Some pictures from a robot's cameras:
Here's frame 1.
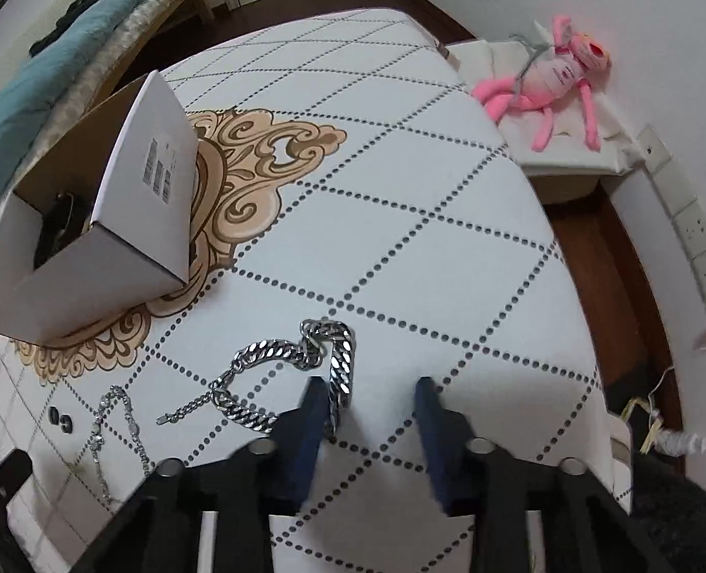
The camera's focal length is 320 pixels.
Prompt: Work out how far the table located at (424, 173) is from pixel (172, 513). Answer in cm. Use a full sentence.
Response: In the real scene, the table located at (424, 173) and pixel (172, 513) are separated by 17.8 cm, point to point.

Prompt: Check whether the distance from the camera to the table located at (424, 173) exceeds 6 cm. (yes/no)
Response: yes

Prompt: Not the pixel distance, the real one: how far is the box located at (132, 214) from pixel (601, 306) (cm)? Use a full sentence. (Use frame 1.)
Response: The box located at (132, 214) and pixel (601, 306) sit about 77.3 cm from each other.

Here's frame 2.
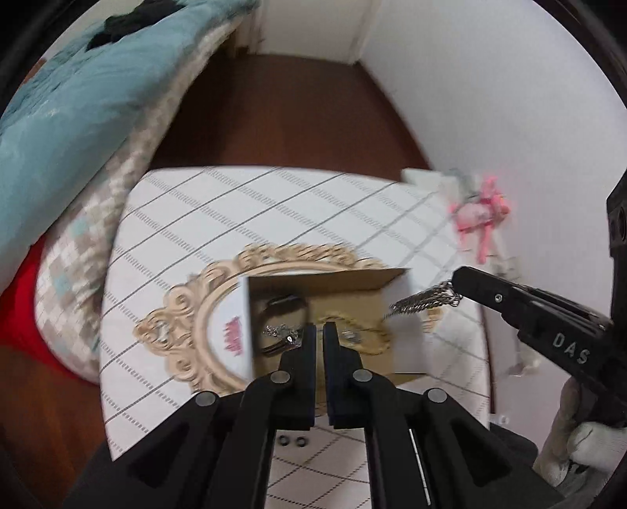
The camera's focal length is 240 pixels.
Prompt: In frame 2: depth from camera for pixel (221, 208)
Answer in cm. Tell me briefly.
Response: From the lens, pixel (221, 208) is about 30.7 cm away.

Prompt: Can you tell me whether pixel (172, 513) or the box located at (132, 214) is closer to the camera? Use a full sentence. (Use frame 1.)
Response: In the comparison between pixel (172, 513) and the box located at (132, 214), the closer to the camera is pixel (172, 513).

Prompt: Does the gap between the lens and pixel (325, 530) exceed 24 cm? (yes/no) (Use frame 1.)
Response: no

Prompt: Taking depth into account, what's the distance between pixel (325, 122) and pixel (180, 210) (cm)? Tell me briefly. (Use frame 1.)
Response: From pixel (325, 122) to pixel (180, 210) it is 10.4 cm.

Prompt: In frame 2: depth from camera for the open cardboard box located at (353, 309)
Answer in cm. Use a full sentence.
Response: The open cardboard box located at (353, 309) lies at roughly 29.4 cm from the camera.

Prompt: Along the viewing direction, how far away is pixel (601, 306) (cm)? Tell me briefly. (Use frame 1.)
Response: In camera coordinates, pixel (601, 306) has a depth of 53.8 cm.

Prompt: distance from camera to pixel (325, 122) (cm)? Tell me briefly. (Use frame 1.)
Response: Looking through the camera, pixel (325, 122) is about 18.4 cm away.

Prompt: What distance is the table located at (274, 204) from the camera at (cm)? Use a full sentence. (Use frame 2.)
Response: From where the picture was taken, the table located at (274, 204) is about 32.8 cm away.

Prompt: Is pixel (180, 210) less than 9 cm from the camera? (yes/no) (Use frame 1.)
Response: no

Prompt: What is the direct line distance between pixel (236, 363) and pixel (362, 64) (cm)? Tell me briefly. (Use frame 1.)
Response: The distance of pixel (236, 363) from pixel (362, 64) is about 23.1 cm.

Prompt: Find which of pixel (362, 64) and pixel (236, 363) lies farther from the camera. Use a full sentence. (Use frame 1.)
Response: Between pixel (362, 64) and pixel (236, 363), the greater distance from the camera belongs to pixel (362, 64).

